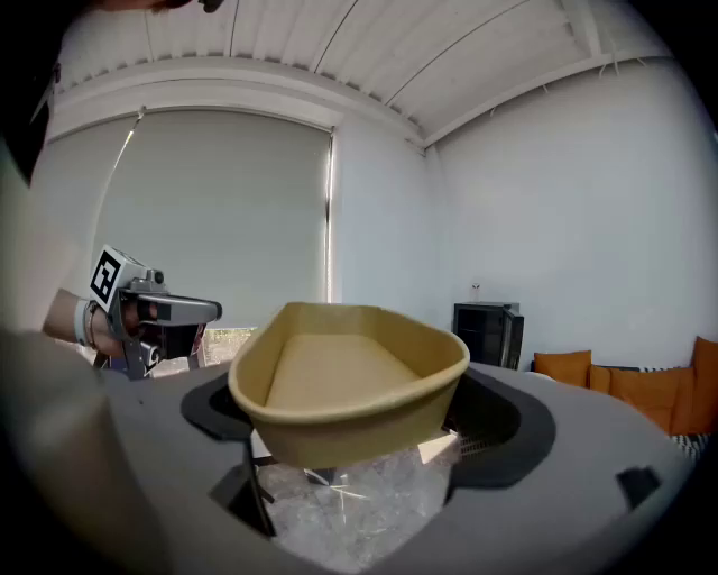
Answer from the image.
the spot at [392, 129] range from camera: 135 centimeters
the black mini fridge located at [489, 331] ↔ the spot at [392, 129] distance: 199 centimeters
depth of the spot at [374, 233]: 118 centimeters
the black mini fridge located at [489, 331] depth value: 95 centimeters
